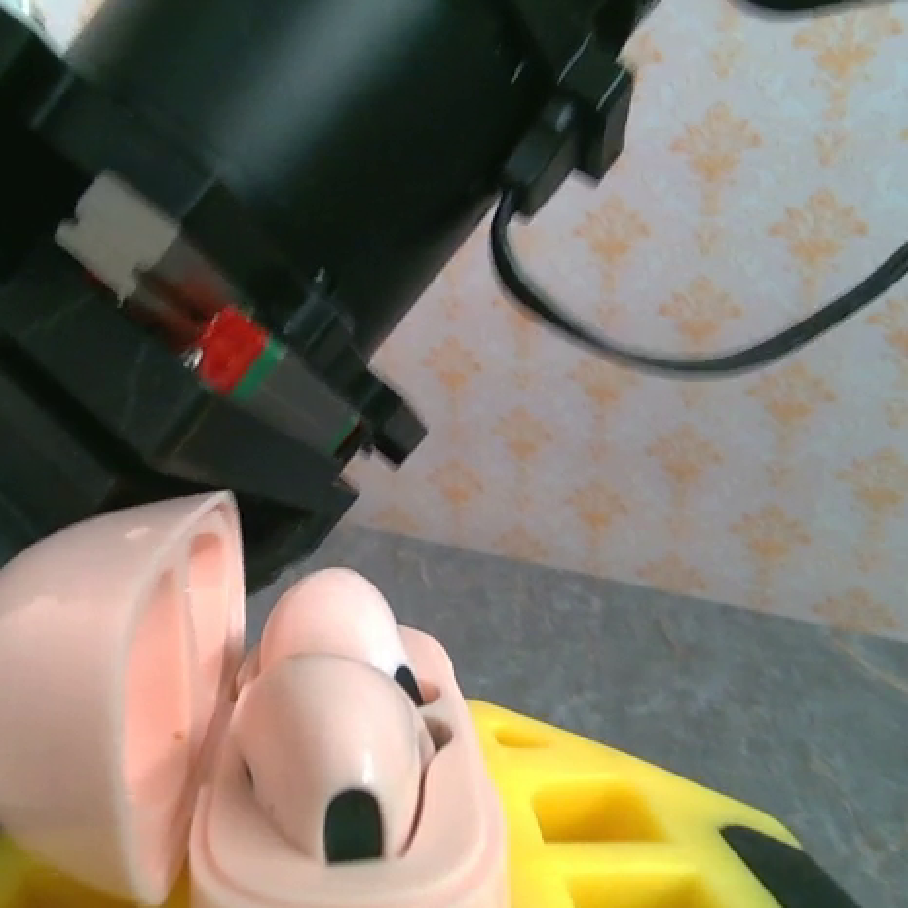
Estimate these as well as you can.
The salmon-pink charging case appears at a camera distance of 0.051 m.
The distance from the camera to the salmon-pink earbud near (336, 745) is 0.055 m.
The physical width of the salmon-pink earbud near (336, 745) comes out to 0.015 m.
